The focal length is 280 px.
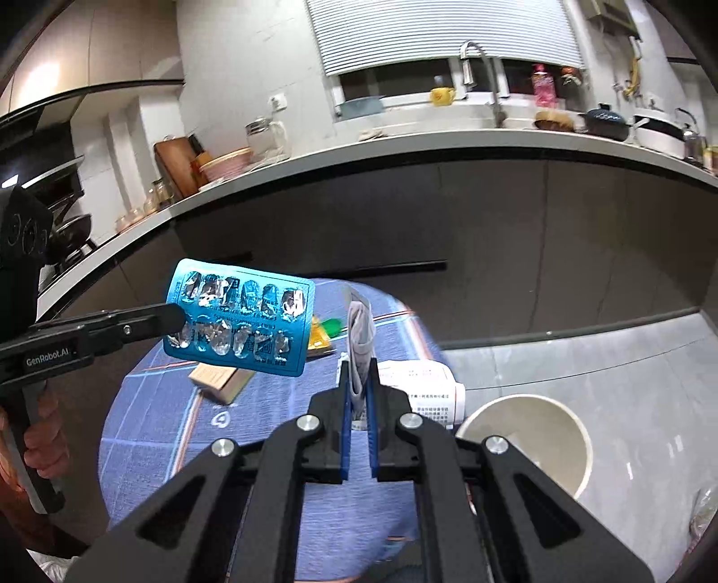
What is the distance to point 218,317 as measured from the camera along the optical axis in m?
0.151

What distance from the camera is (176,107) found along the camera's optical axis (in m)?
1.089

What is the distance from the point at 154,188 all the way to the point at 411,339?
1.469m

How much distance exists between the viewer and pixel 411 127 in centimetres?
109.2

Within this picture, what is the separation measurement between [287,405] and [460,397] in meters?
0.223

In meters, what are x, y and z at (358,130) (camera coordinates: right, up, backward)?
(-0.011, 0.807, -1.152)

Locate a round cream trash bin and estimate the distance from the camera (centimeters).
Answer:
(530,443), 35.3 centimeters

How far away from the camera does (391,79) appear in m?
1.059

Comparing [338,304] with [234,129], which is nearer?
[338,304]

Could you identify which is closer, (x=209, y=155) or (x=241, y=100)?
(x=241, y=100)

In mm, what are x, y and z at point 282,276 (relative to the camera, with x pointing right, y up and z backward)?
(-51, 14, -174)

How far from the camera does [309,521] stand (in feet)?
0.572

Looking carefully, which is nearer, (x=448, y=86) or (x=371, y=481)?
(x=371, y=481)

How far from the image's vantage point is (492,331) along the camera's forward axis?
3.181ft

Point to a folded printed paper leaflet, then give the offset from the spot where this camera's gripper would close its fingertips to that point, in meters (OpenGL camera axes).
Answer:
(361, 340), offset (-0.001, 0.020, 0.025)

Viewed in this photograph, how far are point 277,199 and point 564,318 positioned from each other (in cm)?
114.0

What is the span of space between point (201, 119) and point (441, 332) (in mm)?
1714

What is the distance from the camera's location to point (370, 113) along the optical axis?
3.640 ft

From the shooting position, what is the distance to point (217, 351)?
0.498 feet
